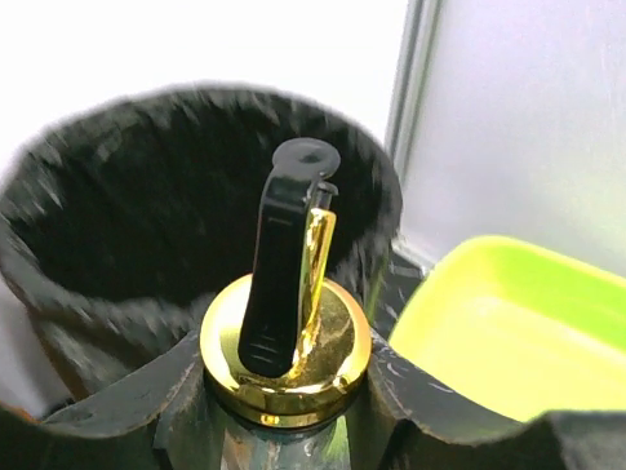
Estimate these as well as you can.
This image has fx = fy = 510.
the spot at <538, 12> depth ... 0.509 m
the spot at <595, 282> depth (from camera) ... 0.550 m
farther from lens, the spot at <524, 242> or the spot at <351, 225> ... the spot at <524, 242>
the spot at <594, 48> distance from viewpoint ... 0.490 m
